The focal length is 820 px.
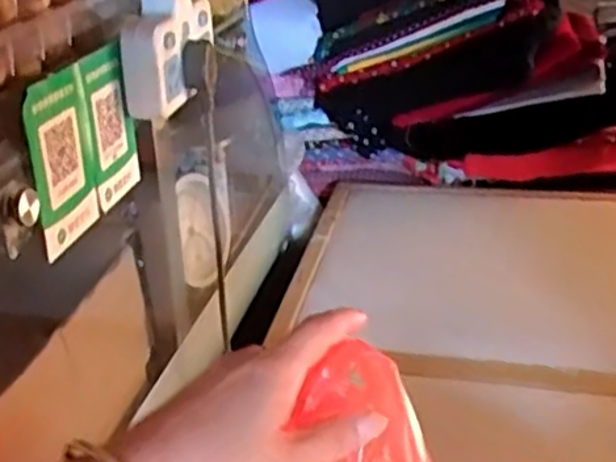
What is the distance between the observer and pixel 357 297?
1128mm

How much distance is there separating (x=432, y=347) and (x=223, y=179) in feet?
1.168

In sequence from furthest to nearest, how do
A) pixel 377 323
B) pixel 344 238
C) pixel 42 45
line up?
pixel 344 238 > pixel 377 323 > pixel 42 45

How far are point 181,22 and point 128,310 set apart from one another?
9.81 inches

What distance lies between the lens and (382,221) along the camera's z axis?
1.290 metres

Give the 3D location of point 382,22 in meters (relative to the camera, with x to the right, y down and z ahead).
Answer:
(0.122, -0.339, 1.344)

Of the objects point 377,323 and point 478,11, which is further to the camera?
point 478,11

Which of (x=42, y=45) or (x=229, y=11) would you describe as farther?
(x=229, y=11)

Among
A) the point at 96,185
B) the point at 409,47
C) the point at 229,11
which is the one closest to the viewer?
the point at 96,185

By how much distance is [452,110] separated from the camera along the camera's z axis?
1.415 metres

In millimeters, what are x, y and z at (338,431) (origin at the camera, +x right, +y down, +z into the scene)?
(14, 92, 377)

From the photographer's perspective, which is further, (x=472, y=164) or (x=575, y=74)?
(x=472, y=164)

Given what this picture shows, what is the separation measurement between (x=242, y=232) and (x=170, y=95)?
437 mm

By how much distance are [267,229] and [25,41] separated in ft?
2.233

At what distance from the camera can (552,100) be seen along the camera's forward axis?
1394mm

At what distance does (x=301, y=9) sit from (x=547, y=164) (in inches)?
20.01

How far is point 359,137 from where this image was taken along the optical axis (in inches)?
56.82

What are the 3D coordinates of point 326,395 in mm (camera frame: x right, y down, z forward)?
(9, 81, 403)

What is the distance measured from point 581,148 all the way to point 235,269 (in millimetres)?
704

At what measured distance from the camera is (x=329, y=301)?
1113 mm

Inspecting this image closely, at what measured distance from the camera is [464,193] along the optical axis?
1.402 m

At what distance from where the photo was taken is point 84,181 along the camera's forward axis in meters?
0.607

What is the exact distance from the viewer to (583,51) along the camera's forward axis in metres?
1.340
